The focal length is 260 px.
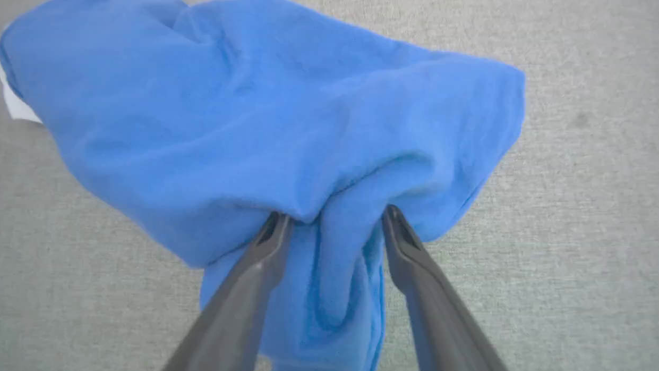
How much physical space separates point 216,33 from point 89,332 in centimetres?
17.0

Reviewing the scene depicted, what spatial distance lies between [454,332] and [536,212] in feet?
0.339

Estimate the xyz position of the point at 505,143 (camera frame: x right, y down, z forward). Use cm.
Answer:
(8.4, -2.0, 12.5)

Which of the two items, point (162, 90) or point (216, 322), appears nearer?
point (216, 322)

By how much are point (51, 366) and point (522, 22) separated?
32.3 centimetres

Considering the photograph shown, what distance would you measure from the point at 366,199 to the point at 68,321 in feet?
0.545

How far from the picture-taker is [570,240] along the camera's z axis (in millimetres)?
121

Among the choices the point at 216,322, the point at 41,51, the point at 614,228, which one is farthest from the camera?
the point at 41,51

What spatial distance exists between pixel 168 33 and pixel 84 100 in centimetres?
5.7

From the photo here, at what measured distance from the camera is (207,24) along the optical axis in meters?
0.144

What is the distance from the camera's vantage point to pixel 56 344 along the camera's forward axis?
125 mm

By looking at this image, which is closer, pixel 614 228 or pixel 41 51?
pixel 614 228

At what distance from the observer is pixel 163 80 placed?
0.444 ft

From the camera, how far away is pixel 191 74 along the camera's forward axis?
138mm

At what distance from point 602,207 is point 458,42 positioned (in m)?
0.115

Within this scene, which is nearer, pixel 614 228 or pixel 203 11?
pixel 614 228

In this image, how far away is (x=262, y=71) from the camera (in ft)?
0.456

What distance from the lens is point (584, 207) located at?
127 millimetres

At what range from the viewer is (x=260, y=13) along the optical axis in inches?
5.44

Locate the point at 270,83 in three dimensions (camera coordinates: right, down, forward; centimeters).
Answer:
(-3.2, -5.4, 13.9)

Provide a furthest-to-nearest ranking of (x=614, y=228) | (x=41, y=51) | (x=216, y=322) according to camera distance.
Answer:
(x=41, y=51) → (x=614, y=228) → (x=216, y=322)

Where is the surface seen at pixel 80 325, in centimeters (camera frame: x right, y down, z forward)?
(-12.7, 7.2, 12.6)

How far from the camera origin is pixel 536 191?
13.3 cm
